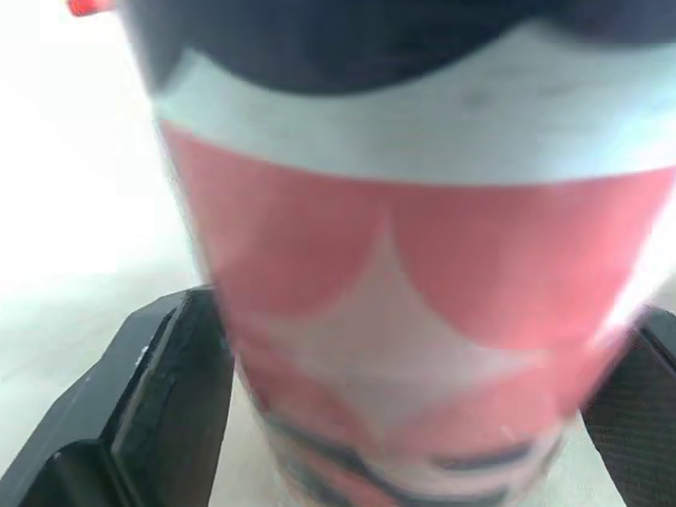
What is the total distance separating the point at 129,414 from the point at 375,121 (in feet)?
0.189

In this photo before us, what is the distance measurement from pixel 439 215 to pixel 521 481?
44 mm

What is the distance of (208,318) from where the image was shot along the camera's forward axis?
78 mm

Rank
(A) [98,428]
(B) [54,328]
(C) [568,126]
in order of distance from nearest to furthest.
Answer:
(A) [98,428]
(C) [568,126]
(B) [54,328]

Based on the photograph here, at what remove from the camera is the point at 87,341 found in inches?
5.12

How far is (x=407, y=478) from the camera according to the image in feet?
0.208

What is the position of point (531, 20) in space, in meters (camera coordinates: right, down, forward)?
(0.032, -0.038, 0.075)

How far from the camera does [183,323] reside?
7.1cm

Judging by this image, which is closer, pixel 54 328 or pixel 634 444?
pixel 634 444

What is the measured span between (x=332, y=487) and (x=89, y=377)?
0.037m

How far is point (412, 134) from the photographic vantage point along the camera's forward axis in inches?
2.75

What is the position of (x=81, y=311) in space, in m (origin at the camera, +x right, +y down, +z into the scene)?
(-0.075, 0.017, 0.138)

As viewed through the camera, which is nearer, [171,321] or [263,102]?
[171,321]

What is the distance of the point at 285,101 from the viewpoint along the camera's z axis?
0.297 ft

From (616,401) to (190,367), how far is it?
0.067m

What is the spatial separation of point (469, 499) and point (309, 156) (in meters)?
0.056

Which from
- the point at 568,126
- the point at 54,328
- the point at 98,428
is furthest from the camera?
the point at 54,328

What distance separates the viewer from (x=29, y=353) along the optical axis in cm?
12.8

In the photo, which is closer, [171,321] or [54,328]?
[171,321]

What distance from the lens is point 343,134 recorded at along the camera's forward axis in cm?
7.3

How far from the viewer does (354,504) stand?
0.218 ft

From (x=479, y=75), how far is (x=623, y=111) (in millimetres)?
31

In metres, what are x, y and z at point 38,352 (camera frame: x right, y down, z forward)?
(-0.082, 0.027, 0.129)
